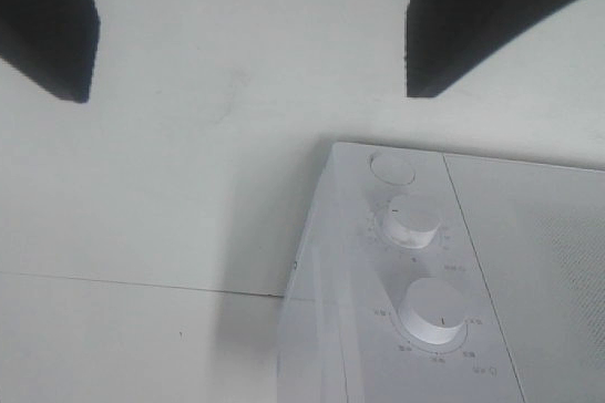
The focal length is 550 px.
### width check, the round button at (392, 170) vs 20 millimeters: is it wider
Yes

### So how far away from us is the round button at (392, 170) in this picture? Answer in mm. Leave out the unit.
429

